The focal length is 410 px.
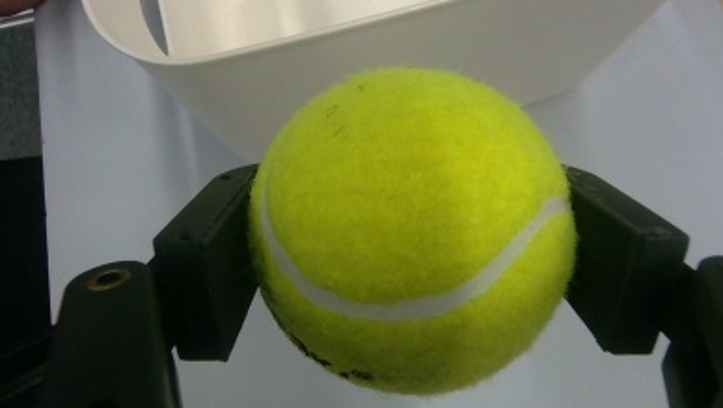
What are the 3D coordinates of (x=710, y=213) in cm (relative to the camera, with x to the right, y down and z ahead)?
(22.4, 0.6, 25.2)

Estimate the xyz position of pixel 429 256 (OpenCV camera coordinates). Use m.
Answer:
(0.011, 0.008, 0.065)

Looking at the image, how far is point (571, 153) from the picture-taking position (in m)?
0.265

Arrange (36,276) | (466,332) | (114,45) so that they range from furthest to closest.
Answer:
(36,276)
(114,45)
(466,332)

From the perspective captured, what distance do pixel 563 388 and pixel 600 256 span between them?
0.196 meters

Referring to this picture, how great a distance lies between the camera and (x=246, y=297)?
0.088 metres

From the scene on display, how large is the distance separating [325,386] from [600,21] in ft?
0.782

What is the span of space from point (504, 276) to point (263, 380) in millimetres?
214

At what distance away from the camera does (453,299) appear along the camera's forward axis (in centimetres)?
6.5

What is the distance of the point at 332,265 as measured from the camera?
0.222ft

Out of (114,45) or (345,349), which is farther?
(114,45)

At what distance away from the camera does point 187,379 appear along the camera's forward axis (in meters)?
0.244

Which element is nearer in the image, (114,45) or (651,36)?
(114,45)

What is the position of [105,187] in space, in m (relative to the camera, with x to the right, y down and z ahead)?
(-0.174, -0.011, 0.277)

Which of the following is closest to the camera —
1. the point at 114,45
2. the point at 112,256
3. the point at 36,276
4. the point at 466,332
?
the point at 466,332

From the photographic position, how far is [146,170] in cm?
27.9

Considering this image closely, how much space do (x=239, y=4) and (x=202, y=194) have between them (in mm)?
256

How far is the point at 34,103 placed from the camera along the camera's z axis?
106.8 centimetres

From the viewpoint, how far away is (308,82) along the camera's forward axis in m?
0.155

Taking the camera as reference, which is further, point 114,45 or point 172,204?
point 172,204

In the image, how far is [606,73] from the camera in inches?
10.94

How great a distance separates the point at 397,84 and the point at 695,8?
33.9 centimetres
